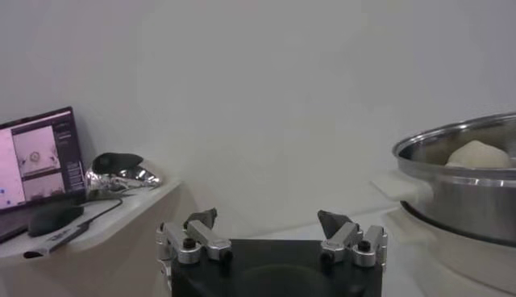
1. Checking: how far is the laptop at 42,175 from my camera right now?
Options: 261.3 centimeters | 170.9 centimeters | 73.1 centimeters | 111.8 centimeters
73.1 centimeters
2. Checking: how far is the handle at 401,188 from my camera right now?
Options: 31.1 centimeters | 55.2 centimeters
31.1 centimeters
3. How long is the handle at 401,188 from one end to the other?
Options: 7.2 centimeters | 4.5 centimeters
7.2 centimeters
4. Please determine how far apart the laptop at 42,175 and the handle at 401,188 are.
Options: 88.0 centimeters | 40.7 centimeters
88.0 centimeters
